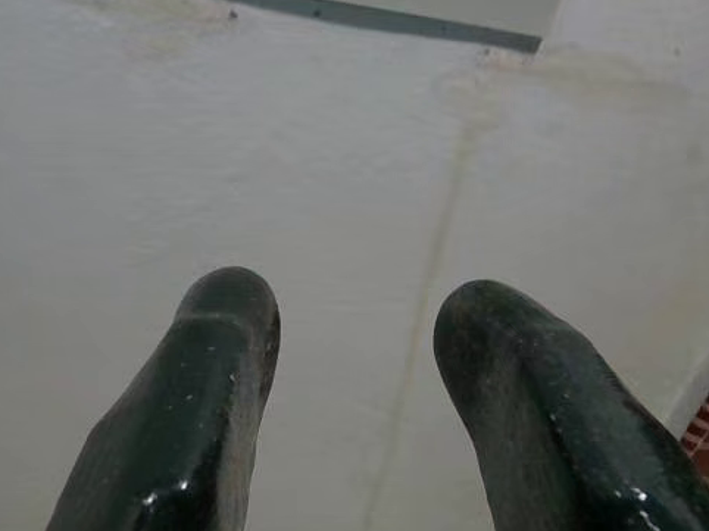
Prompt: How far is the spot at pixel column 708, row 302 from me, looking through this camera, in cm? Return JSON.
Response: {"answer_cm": 56.2}

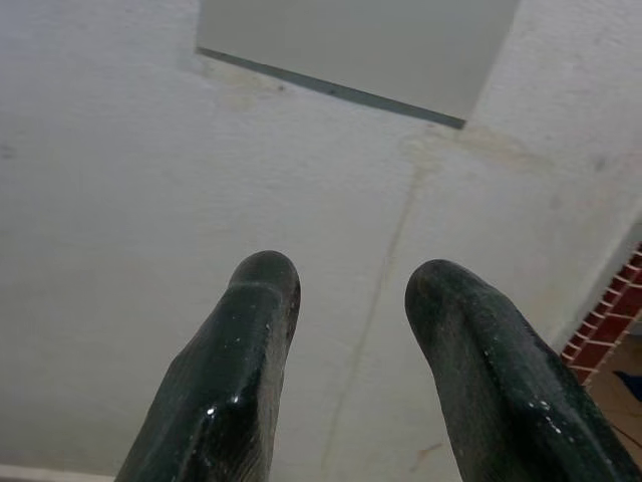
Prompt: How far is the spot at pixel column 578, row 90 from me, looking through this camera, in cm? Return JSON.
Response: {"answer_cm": 42.4}

